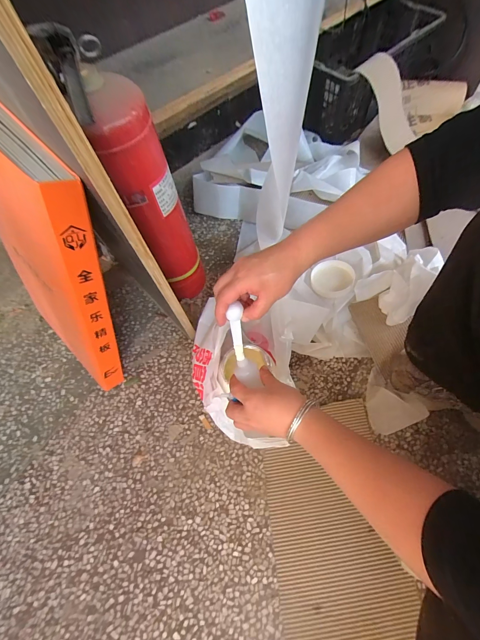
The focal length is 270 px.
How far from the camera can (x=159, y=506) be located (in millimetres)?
499

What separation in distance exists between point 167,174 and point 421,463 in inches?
26.95

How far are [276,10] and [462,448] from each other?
2.275 ft

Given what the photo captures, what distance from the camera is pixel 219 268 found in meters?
0.739

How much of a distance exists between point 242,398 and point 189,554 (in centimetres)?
33.2

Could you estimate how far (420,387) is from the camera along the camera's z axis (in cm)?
50.0

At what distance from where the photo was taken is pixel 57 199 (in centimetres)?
32.9

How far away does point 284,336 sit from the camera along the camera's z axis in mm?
516

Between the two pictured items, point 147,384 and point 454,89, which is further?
point 454,89

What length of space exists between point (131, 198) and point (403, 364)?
57.2 cm

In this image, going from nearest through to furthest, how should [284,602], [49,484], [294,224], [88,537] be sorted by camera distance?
[284,602] → [88,537] → [49,484] → [294,224]

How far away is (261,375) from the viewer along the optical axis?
40.3cm

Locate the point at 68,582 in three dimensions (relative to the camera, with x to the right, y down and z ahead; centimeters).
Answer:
(-29.3, 45.6, 46.0)

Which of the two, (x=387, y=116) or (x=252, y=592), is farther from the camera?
(x=387, y=116)

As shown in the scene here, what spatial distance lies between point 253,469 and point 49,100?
56.4 cm

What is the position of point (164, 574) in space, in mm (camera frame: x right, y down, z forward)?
(-129, 443, 448)

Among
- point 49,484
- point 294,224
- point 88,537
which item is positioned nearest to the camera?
point 88,537

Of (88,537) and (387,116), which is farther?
(387,116)

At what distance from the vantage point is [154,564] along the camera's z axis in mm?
457

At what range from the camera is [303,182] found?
754mm

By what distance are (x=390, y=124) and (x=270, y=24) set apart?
907 mm

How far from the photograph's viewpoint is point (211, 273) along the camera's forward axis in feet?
2.401

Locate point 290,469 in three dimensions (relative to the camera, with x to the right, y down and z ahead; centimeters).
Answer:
(10.0, 29.4, 50.2)
